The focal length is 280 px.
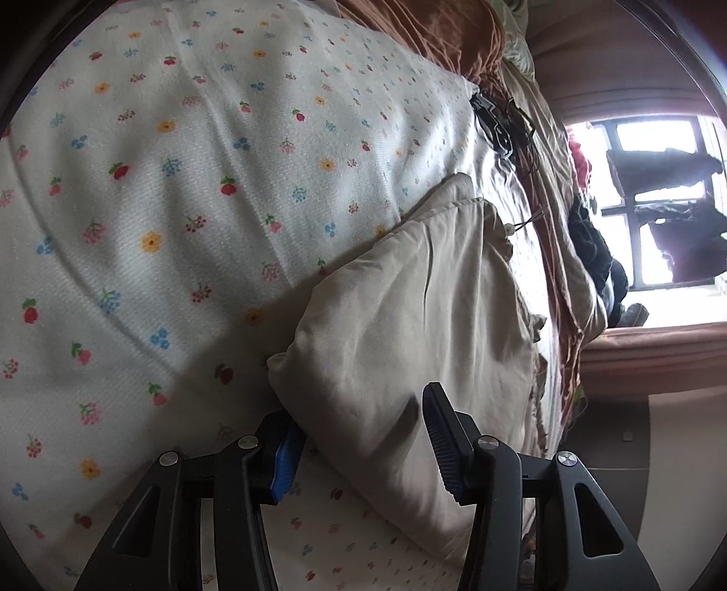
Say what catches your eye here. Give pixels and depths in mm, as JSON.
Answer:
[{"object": "beige garment", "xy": [409, 327], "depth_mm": 134}]

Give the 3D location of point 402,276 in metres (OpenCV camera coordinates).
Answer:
(0.019, -0.020, 0.137)

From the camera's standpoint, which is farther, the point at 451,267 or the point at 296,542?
the point at 451,267

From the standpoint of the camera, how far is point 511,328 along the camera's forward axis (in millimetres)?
255

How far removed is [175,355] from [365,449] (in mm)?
79

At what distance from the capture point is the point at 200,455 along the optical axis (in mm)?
77

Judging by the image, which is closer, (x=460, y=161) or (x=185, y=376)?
(x=185, y=376)

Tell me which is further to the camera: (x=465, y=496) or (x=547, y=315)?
(x=547, y=315)

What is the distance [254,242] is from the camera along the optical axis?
0.097 m

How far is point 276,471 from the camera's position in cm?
6.9

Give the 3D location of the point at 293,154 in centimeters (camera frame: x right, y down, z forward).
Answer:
(-3.2, -7.2, 10.6)

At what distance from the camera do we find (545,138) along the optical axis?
74.2cm

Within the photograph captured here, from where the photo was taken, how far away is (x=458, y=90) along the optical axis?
0.340 meters

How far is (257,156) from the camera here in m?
0.094

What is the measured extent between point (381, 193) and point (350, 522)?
0.189 meters

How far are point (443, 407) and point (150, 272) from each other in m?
0.115

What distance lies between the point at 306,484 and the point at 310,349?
6.9 centimetres

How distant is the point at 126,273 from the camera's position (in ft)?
0.206
